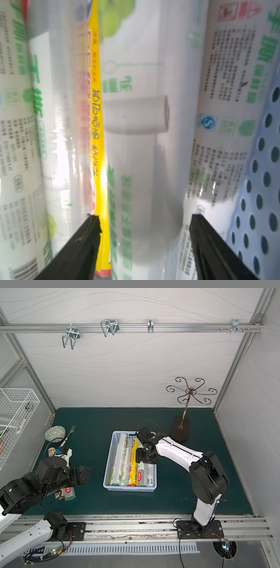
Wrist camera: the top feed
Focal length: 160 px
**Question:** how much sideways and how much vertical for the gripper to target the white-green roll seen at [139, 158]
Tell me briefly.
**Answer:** Translate 0.005 m to the left and 0.049 m up.

